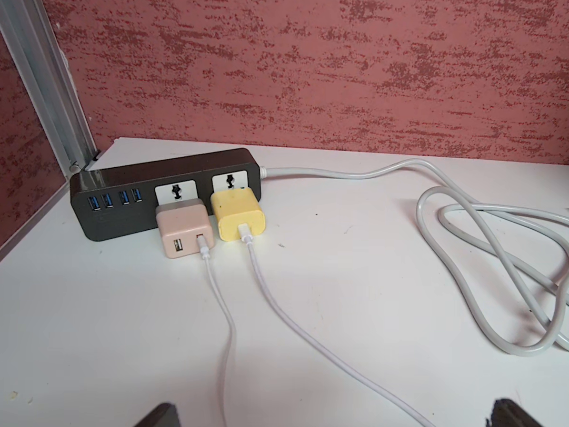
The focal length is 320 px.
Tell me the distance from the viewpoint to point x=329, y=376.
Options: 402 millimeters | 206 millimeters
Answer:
206 millimeters
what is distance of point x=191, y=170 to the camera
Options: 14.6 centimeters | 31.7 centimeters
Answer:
31.7 centimeters
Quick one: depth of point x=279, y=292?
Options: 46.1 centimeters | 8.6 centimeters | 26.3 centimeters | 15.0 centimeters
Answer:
26.3 centimeters
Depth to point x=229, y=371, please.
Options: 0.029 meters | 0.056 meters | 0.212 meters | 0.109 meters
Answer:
0.212 meters
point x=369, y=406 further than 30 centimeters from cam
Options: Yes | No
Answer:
No
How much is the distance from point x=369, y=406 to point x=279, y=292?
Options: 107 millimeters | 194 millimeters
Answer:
107 millimeters
